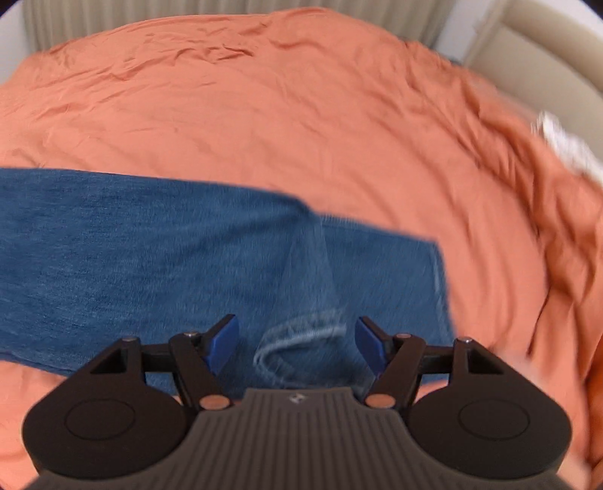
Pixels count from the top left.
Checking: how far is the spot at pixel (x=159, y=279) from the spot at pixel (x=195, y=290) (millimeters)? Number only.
38
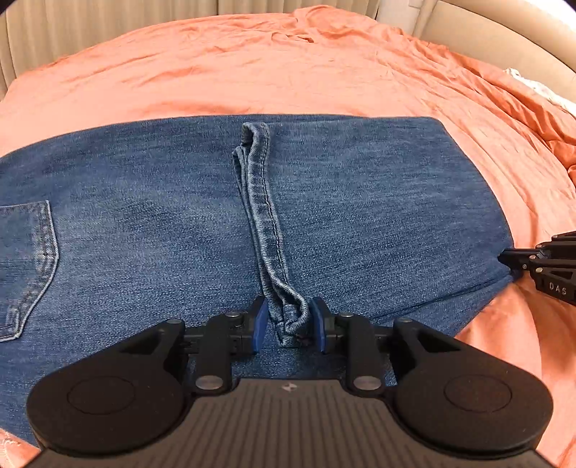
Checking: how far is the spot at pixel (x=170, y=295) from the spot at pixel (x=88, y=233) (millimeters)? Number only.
79
